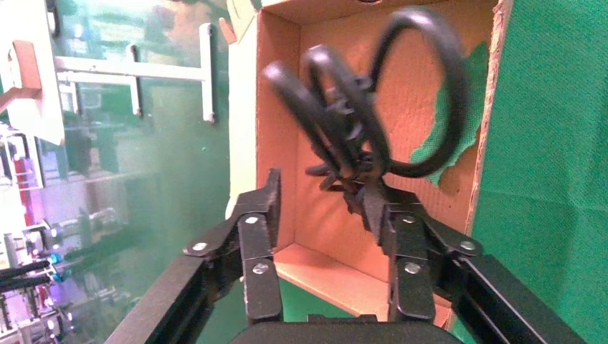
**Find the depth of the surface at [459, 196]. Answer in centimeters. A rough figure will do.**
23

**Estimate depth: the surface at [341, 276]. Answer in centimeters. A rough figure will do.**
28

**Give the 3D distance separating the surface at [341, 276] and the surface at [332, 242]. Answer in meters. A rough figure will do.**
0.04

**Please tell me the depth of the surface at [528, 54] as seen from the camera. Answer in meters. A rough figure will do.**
0.19

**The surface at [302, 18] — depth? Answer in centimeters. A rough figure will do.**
27

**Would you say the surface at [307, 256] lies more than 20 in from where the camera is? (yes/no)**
No

